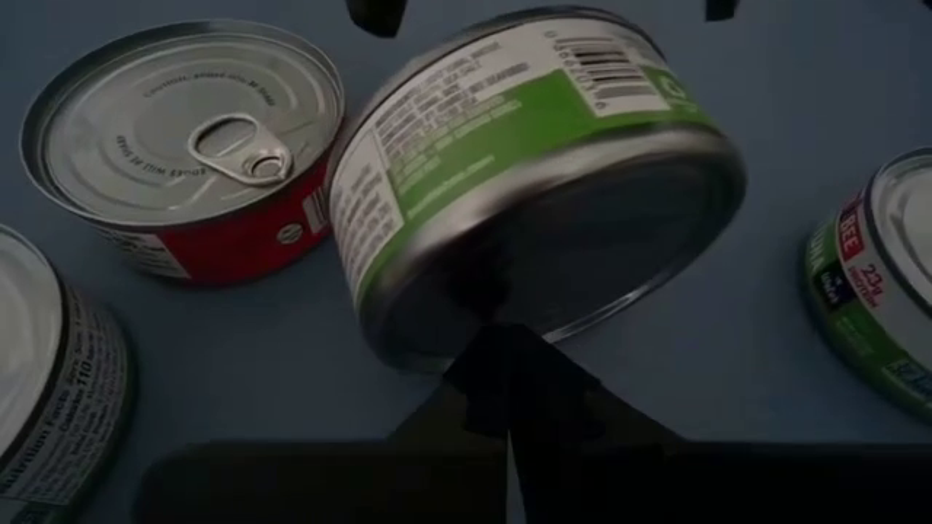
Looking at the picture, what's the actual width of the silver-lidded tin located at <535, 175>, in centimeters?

6.4cm.

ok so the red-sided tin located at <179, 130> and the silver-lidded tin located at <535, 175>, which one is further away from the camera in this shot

The red-sided tin.

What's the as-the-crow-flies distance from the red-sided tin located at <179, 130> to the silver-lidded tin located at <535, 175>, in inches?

4.6in.

